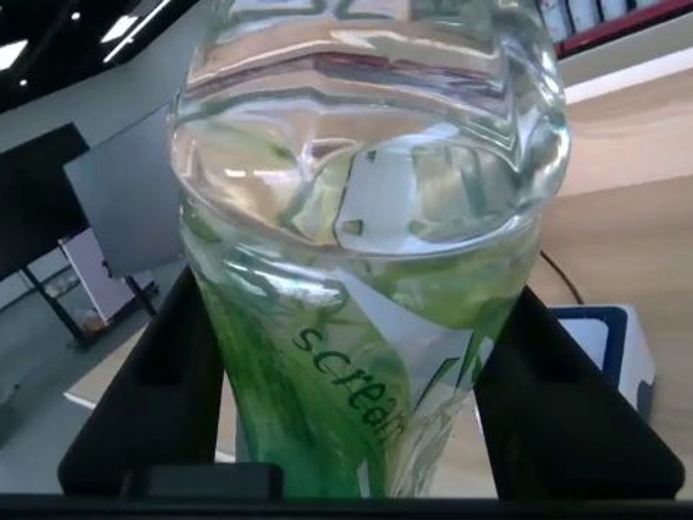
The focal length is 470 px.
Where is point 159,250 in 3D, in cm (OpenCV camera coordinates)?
(-40.7, -2.0, 100.4)

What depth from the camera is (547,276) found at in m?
0.556

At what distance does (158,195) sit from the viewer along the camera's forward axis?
934mm

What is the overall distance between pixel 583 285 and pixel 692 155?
226 mm

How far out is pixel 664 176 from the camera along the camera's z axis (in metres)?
0.612

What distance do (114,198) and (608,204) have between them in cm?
92.8

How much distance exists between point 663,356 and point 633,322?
79 millimetres

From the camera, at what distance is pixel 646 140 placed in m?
0.601

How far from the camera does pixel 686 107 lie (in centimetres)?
56.1

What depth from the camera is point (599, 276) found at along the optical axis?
1.688 ft

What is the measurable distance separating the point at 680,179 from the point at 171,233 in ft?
2.767

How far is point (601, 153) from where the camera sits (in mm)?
636

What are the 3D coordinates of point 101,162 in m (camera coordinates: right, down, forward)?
(-0.532, -0.212, 0.991)

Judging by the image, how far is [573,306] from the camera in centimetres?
38.8

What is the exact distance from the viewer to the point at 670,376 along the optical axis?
38.3cm

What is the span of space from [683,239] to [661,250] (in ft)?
0.078

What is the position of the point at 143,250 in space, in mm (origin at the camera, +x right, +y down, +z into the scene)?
(-454, -21, 1030)
